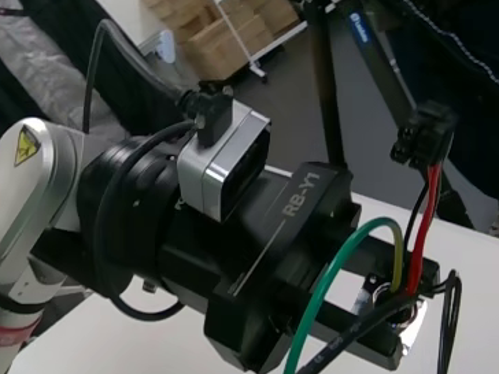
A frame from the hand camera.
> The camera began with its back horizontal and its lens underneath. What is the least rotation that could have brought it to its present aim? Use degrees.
68
